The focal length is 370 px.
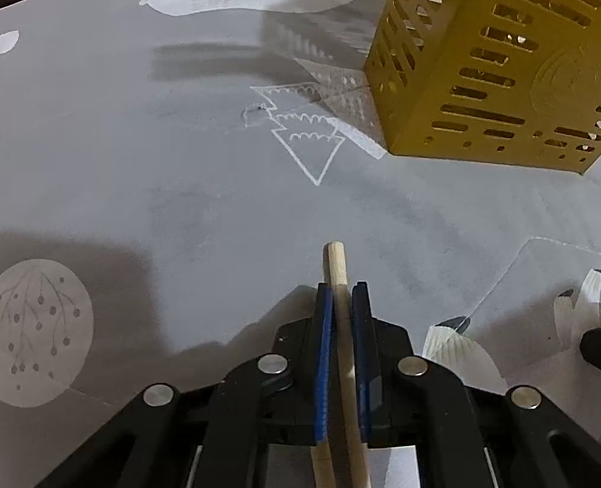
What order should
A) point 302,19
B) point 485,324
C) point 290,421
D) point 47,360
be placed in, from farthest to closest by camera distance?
1. point 302,19
2. point 485,324
3. point 47,360
4. point 290,421

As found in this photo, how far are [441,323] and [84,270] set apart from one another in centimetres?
13.5

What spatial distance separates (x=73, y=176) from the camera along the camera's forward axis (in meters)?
0.135

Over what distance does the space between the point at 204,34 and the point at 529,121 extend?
0.187 metres

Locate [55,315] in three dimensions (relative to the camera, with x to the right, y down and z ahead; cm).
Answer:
(-8.9, 2.8, 11.0)

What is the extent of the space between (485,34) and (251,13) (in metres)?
0.156

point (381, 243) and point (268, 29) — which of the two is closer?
point (381, 243)

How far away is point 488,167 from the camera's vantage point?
172mm

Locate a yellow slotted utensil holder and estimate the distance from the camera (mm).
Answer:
[512,59], 116 mm

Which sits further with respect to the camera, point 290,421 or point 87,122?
point 87,122

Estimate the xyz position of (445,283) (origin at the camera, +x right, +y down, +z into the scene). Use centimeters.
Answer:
(5.7, 1.7, 13.8)

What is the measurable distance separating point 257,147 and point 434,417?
127 millimetres

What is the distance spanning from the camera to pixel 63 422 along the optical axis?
0.094 m

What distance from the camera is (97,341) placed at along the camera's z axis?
0.109m

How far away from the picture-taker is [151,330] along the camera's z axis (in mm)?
115

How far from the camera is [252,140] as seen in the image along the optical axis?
15.5 cm

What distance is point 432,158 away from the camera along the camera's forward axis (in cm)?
16.8

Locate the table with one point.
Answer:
(104, 159)

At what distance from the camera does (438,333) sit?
128mm
